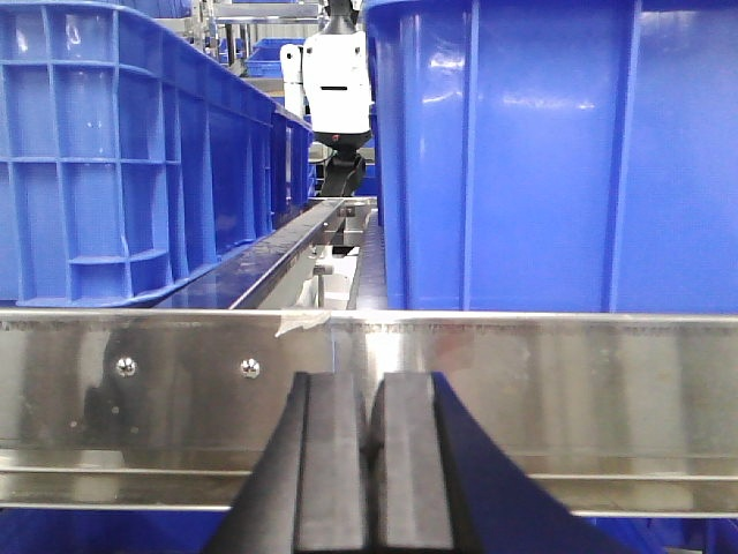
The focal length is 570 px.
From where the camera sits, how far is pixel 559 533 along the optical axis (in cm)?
6.8

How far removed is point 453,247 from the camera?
267 mm

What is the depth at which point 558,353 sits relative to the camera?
267 millimetres

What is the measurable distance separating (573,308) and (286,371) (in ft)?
0.46

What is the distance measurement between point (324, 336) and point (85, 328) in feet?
0.40

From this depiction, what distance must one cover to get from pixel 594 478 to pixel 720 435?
0.06 m

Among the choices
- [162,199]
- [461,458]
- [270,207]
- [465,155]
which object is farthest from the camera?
[270,207]

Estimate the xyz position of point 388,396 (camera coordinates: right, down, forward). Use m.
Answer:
(0.004, 0.026, 0.104)

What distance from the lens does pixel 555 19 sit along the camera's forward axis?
243mm

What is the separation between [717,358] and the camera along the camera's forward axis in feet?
0.87

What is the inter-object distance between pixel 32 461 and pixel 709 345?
0.32 metres

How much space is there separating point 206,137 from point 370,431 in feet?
1.20

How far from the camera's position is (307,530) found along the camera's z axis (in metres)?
0.08

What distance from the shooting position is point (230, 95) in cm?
49.3

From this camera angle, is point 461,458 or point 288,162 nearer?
point 461,458

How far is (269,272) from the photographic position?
1.428ft

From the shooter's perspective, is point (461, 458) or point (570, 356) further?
point (570, 356)

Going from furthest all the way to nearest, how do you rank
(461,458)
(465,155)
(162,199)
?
(162,199), (465,155), (461,458)

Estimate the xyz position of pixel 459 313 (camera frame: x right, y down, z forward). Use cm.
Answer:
(3.9, 2.4, 24.1)

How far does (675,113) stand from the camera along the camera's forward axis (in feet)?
0.82

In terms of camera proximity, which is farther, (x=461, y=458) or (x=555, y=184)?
(x=555, y=184)

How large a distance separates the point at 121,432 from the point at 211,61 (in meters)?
0.29

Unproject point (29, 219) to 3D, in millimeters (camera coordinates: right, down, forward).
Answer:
(-174, -19, 296)
